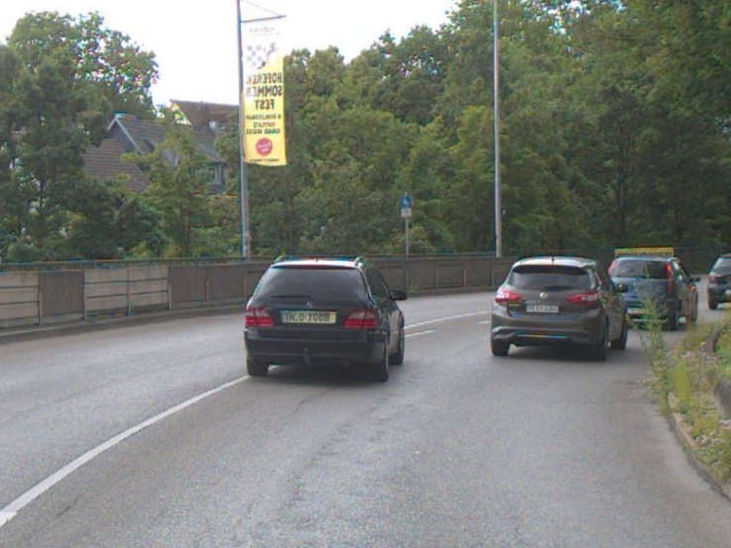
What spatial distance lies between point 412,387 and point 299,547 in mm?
10617

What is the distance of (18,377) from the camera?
64.5 feet

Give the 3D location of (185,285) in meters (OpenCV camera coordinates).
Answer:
(-3.90, 0.25, 34.62)

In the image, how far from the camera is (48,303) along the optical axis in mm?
27931

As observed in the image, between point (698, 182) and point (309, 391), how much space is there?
63474 mm

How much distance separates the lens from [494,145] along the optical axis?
69.1 m

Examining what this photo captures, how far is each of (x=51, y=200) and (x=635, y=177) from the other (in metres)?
41.9

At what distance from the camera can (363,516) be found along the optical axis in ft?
33.5

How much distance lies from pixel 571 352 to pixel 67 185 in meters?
21.8

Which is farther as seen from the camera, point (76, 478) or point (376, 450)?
point (376, 450)

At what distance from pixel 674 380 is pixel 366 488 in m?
8.53

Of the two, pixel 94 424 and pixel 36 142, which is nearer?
pixel 94 424

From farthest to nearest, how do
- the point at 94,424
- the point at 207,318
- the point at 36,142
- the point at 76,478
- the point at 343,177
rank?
the point at 343,177 → the point at 36,142 → the point at 207,318 → the point at 94,424 → the point at 76,478

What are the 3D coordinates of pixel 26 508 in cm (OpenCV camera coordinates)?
(-213, 140, 994)

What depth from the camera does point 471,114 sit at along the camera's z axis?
225ft

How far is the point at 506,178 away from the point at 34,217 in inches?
1180

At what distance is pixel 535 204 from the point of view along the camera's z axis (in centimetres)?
6956

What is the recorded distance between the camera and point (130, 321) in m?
30.5

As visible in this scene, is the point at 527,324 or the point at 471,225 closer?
the point at 527,324

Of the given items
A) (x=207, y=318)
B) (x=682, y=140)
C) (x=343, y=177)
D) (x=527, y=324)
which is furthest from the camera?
(x=682, y=140)

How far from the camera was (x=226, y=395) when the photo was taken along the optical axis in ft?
58.0

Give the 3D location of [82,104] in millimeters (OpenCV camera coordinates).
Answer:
(-8127, -4627, 45542)

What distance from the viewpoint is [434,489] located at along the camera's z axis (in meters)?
11.5
